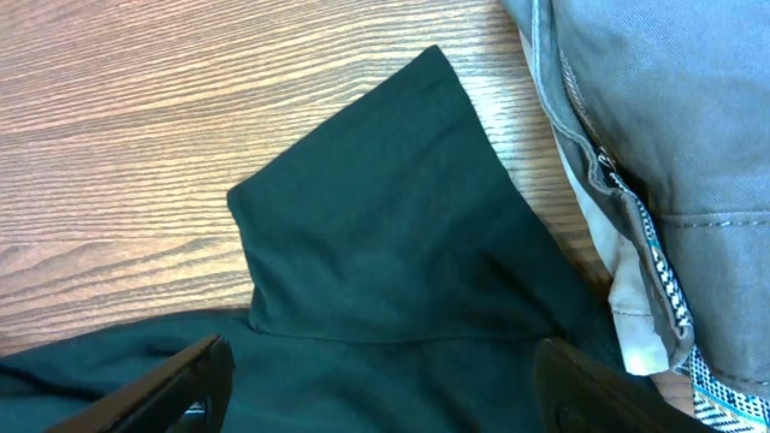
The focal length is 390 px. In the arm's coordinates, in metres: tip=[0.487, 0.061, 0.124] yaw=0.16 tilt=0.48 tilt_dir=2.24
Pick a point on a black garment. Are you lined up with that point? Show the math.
Black garment: at (418, 283)
Going straight down, the gripper lands at: (439, 274)
Offset right in the picture: about -0.012 m
Offset up in the picture: about -0.006 m
Picture right, in the arm's axes = (cos(yaw), sin(yaw)) = (cos(0.16), sin(0.16)) = (0.987, 0.159)
Picture up, in the arm's axes = (-sin(yaw), cos(yaw)) = (-0.159, 0.987)
Move = offset right * picture right + offset up * picture up = -0.012 * (0.987, 0.159) + (-0.006) * (-0.159, 0.987) = (-0.011, -0.008) m
Target = tip + move = (0.487, 0.061) + (-0.011, -0.008) = (0.476, 0.053) m
Distance to move = sqrt((-0.011)^2 + (-0.008)^2) = 0.014 m
Lined up (within 0.02 m)? 0.014 < 0.02, so yes
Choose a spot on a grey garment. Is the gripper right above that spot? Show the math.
Grey garment: at (653, 70)
Going straight down, the gripper lands at: (439, 274)
Offset right in the picture: about 0.064 m
Offset up in the picture: about 0.071 m
Picture right, in the arm's axes = (cos(yaw), sin(yaw)) = (cos(0.16), sin(0.16)) = (0.987, 0.159)
Picture up, in the arm's axes = (-sin(yaw), cos(yaw)) = (-0.159, 0.987)
Move = offset right * picture right + offset up * picture up = 0.064 * (0.987, 0.159) + 0.071 * (-0.159, 0.987) = (0.052, 0.080) m
Target = tip + move = (0.487, 0.061) + (0.052, 0.080) = (0.539, 0.141) m
Distance to move = sqrt(0.052^2 + 0.080^2) = 0.095 m
Lined up (within 0.02 m)? 0.095 >= 0.02, so no
